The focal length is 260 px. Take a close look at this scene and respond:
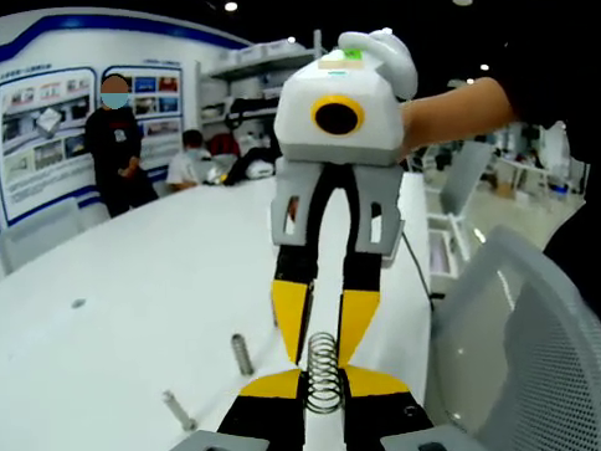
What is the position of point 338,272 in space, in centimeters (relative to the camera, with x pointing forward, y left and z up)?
(47.1, -6.9, -8.6)

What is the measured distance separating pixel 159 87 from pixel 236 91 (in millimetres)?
1136

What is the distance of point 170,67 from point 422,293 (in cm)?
293.2

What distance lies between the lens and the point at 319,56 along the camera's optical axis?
1.963 metres

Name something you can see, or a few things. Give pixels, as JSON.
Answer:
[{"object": "mesh chair", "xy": [555, 365]}, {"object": "spring", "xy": [322, 375]}]

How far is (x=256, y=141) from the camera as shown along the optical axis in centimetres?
265.2

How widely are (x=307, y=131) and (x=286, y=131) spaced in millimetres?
12

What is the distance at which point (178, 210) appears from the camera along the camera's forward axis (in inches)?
37.11

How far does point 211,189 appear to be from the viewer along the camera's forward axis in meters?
1.272

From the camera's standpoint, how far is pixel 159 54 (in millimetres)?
1957

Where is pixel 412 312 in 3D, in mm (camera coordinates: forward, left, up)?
(348, -166, -127)

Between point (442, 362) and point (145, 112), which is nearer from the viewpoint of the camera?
point (442, 362)

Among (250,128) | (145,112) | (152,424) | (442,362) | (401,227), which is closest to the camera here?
(401,227)

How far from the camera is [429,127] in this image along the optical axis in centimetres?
24.1

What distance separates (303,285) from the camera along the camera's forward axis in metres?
0.142

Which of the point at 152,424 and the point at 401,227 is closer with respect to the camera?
the point at 401,227

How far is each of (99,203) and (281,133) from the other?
236.9 centimetres

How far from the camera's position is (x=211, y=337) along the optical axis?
32.1 centimetres
